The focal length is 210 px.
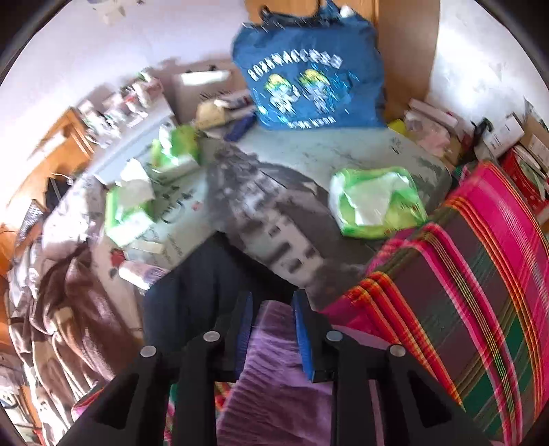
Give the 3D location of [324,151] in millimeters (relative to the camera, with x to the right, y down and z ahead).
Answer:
(97, -168, 363)

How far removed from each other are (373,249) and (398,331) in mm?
167

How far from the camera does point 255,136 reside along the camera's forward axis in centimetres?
41.5

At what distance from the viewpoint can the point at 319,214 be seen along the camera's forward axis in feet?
1.008

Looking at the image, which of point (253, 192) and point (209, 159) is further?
point (209, 159)

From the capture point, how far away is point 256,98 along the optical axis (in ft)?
1.143

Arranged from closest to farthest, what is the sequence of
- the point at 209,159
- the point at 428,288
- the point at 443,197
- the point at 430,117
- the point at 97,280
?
the point at 428,288 → the point at 443,197 → the point at 209,159 → the point at 97,280 → the point at 430,117

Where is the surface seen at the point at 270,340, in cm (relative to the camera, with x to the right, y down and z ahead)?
(-0.1, 5.3, 10.5)

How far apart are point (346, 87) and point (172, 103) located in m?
0.916

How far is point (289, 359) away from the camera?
0.320ft

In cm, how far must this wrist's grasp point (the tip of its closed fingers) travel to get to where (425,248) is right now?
12.7

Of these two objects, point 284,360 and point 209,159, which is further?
point 209,159

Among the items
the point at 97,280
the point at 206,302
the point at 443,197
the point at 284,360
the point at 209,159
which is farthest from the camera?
the point at 97,280

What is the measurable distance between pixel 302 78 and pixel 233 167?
0.214m

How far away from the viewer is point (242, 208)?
13.24 inches

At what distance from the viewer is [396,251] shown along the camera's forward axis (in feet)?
0.509

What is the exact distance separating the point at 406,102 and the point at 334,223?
0.950 m

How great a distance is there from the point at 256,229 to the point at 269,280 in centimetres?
9.4

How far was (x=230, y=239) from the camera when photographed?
0.316m

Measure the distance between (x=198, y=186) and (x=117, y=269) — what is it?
1.514ft

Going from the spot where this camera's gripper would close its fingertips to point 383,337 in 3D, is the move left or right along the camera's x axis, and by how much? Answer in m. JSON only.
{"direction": "right", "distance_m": 0.075}

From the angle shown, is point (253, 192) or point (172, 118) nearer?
point (253, 192)

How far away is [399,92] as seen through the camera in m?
0.621

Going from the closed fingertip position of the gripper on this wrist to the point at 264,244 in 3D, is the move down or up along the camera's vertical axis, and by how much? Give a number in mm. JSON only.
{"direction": "up", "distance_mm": 32}

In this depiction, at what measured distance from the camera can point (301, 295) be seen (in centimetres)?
10.4

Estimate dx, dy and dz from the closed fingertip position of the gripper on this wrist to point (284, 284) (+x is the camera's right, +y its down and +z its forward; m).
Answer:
(0.013, 0.017, 0.128)

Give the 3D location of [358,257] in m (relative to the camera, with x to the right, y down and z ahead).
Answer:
(0.116, 0.023, 0.270)
